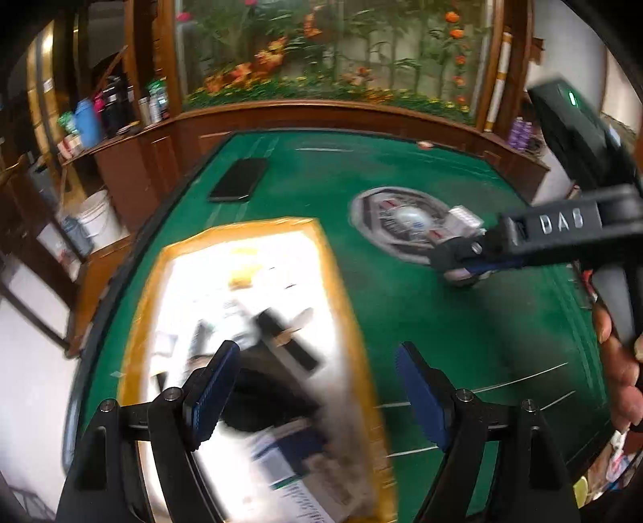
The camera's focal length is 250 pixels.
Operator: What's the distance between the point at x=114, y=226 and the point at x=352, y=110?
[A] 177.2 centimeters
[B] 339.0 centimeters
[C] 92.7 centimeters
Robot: [A] 177.2 centimeters
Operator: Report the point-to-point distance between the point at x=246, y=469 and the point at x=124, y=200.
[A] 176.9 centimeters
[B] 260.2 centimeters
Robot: [A] 176.9 centimeters
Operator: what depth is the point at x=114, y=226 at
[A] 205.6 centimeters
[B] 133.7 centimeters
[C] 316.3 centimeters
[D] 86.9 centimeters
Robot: [B] 133.7 centimeters
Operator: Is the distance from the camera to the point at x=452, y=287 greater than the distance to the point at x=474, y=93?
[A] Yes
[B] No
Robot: [B] No
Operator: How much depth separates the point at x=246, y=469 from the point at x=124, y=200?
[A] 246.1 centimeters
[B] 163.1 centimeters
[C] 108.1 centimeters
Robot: [C] 108.1 centimeters
